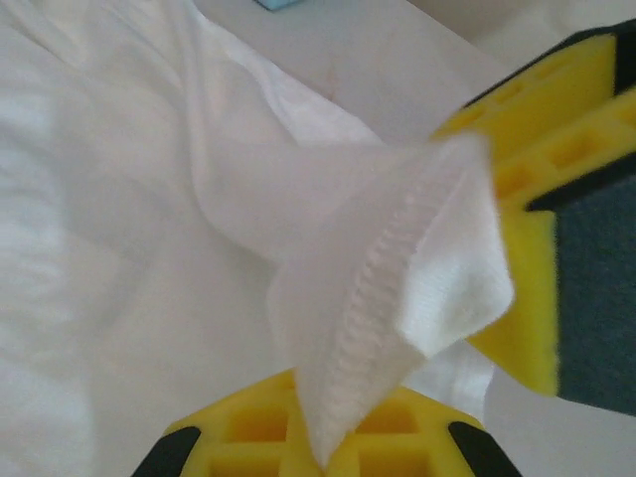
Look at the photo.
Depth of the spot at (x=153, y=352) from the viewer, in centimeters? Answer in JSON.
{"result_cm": 16.1}

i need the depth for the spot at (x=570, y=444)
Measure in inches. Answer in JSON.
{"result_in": 8.0}

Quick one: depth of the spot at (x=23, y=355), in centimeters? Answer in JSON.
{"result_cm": 14.6}

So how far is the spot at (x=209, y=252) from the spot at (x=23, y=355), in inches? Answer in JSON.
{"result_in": 3.3}

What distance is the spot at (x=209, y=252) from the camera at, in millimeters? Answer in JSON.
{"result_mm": 192}

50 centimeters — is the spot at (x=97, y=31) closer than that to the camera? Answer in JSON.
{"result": true}

